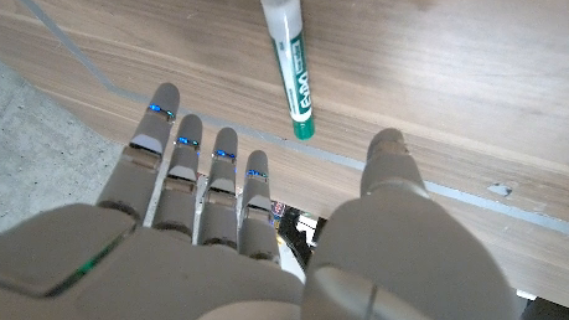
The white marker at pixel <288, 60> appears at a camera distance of 16.0 cm.
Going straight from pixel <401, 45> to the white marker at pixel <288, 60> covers 5.9 cm.
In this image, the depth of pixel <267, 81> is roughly 21.5 cm.
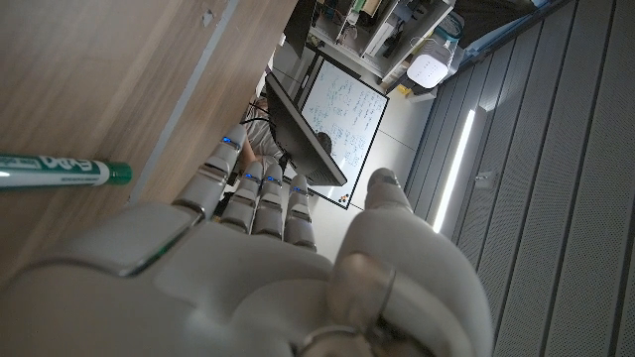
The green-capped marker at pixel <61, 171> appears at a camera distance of 12.4 cm.
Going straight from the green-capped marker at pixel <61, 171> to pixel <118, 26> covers 8.9 cm.
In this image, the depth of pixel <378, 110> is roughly 224.8 cm.
